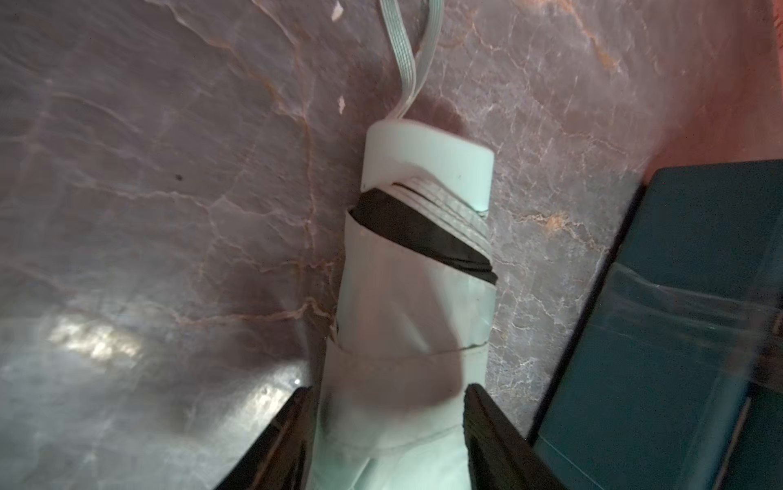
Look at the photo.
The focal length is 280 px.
Q: How much up-down offset separates the umbrella located at column 415, row 297 from the TCP's approach line in the tool frame?
A: 0.034 metres up
Q: How far is the umbrella located at column 415, row 297 in front of your fingers, counting only the gripper's forward direction?
A: about 0.008 metres
Q: Estimate the left/right move needed to align the gripper with the umbrella located at column 415, row 297.
A: 0.008 metres to the right
